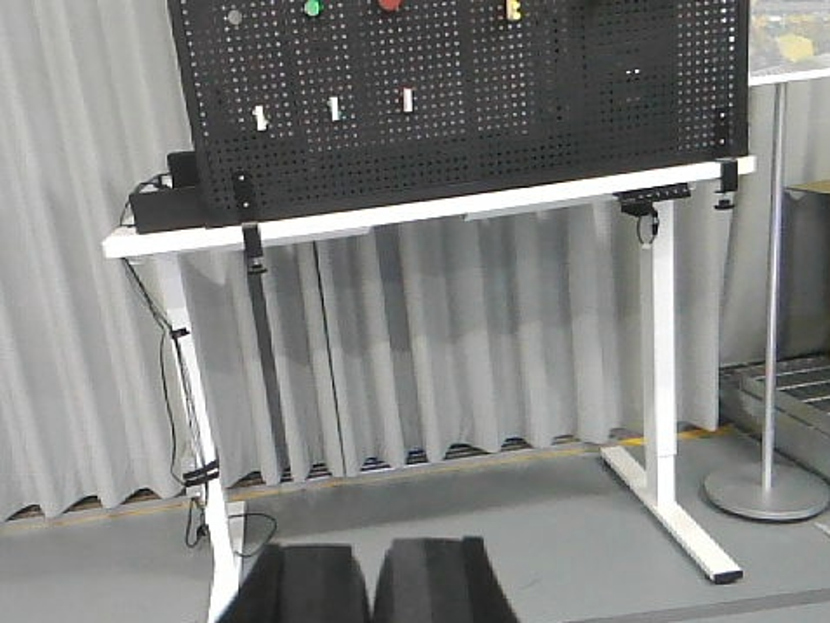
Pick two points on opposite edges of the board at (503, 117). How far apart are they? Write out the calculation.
True span ≈ 98.3 cm
Edges: (188, 117), (747, 117)
Apparent span = 747 − 188 = 559 px
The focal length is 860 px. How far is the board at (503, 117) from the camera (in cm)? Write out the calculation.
Depth = focal length × true span ÷ apparent span = 860 × 98.3 ÷ 559 = 151.2 cm
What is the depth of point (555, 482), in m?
2.281
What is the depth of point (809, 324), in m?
2.593
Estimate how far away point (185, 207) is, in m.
1.517
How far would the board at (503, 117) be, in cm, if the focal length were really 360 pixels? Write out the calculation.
Depth = focal length × true span ÷ apparent span = 360 × 98.3 ÷ 559 = 63.3 cm
